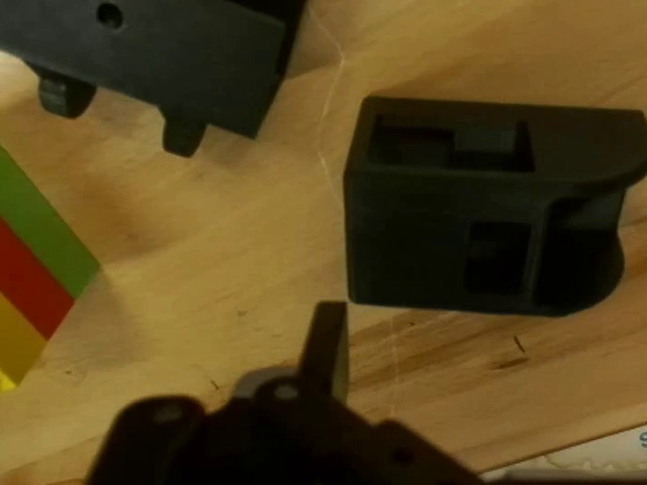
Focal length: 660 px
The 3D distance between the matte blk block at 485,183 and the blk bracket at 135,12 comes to 8.9 centimetres.
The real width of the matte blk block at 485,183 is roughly 7.2 centimetres.
